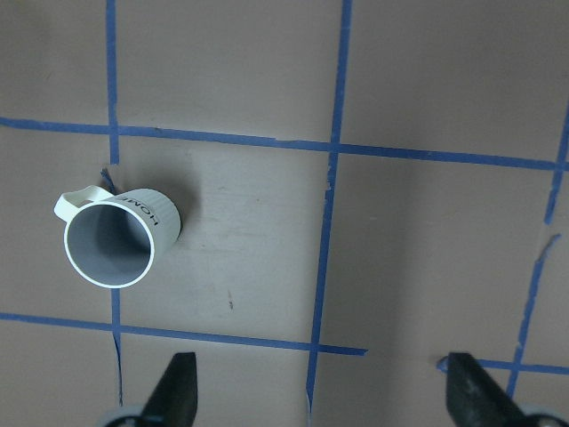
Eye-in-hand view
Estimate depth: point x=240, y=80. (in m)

The depth is 0.437 m.

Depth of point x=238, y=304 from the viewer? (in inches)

That's 19.6 in.

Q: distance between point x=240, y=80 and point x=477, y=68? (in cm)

Looks like 24.5 cm.

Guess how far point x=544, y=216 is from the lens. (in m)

0.458 m or so.

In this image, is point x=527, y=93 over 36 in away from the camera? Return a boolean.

false

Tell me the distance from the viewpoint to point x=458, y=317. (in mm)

Approximately 489 mm.

